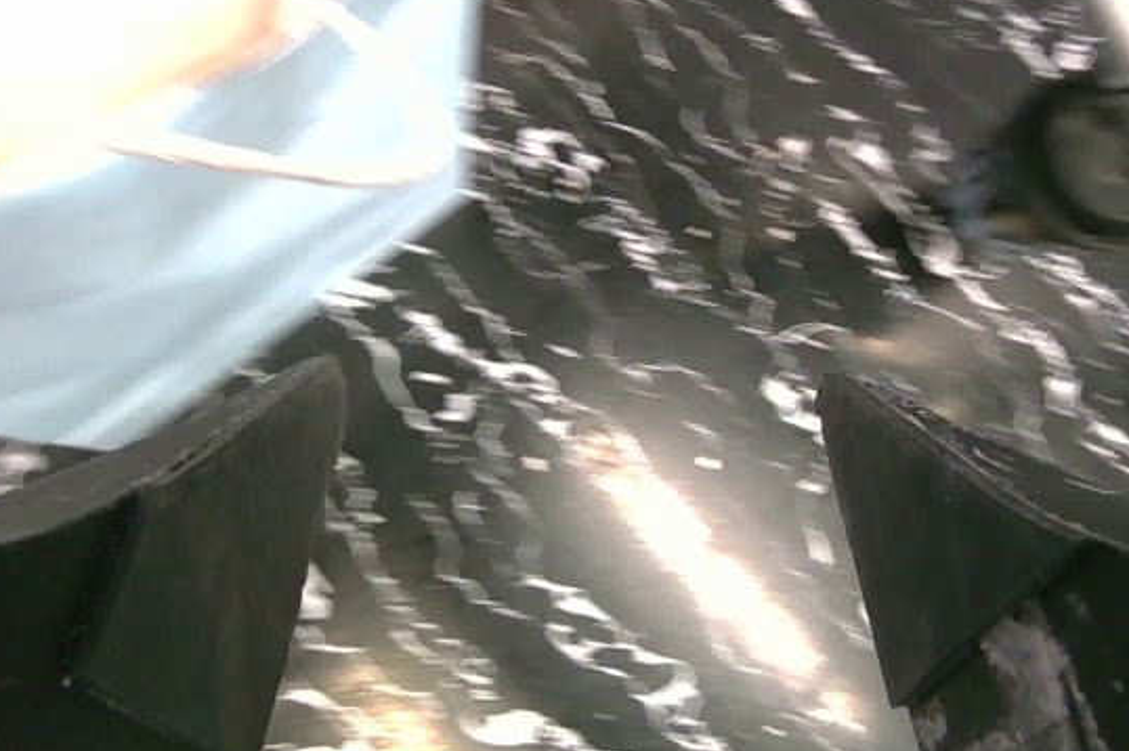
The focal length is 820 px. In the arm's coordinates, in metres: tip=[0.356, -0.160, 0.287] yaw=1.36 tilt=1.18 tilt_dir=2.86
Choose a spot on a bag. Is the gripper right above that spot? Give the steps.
Bag: pixel (97, 294)
Going straight down, the gripper lands at: (491, 481)
Error right in the picture ≈ -0.129 m
Error up in the picture ≈ 0.041 m
Picture right, in the arm's axes = (cos(yaw), sin(yaw)) = (cos(1.36), sin(1.36)) = (0.209, 0.978)
Picture up, in the arm's axes = (-sin(yaw), cos(yaw)) = (-0.978, 0.209)
Move = error right × picture right + error up × picture up = -0.129 × (0.209, 0.978) + 0.041 × (-0.978, 0.209) = (-0.067, -0.118) m
Goal = tip + move = (0.356, -0.160) + (-0.067, -0.118) = (0.289, -0.278) m
Length of the move = √((-0.067)² + (-0.118)²) = 0.136 m
Lined up (within 0.02 m)? 0.136 ≥ 0.02, so no
